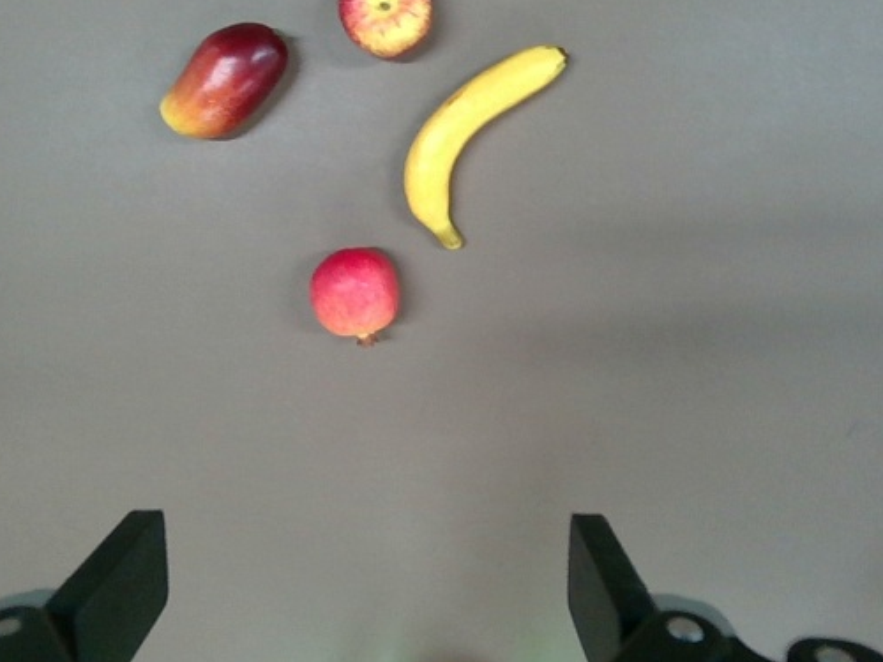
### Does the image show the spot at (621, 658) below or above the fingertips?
Below.

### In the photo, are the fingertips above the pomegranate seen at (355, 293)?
No.

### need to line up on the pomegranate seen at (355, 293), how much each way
Left 36 millimetres and up 23 millimetres.

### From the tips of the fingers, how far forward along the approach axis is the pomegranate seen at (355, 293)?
Approximately 414 millimetres.

